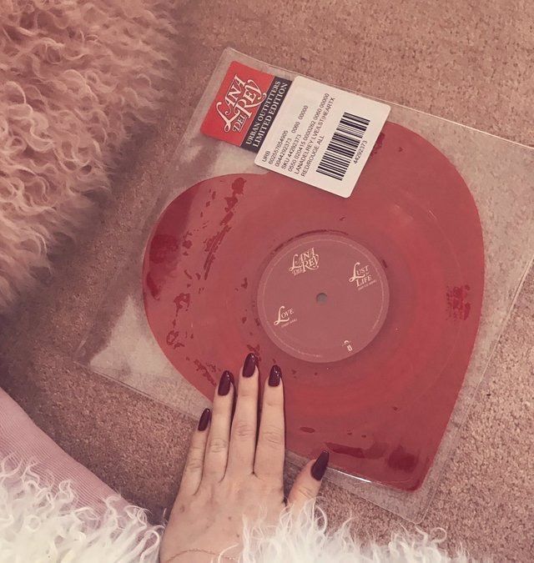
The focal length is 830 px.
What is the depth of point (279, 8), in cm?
67.8
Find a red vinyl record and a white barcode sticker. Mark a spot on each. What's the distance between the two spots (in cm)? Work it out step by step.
Red vinyl record: at (330, 300), depth: about 61.8 cm
White barcode sticker: at (323, 136), depth: about 64.4 cm
Offset in the image plane: about 12.7 cm
Depth offset = 64.4 - 61.8 = 2.6 cm
Distance = sqrt(offset in the image plane^2 + depth offset^2) = sqrt(12.7^2 + 2.6^2) = 13.0 cm
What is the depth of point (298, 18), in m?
0.674
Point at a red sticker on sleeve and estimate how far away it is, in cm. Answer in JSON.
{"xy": [244, 106], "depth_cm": 65.8}
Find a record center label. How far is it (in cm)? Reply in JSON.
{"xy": [322, 298], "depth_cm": 62.0}
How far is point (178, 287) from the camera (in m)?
0.640
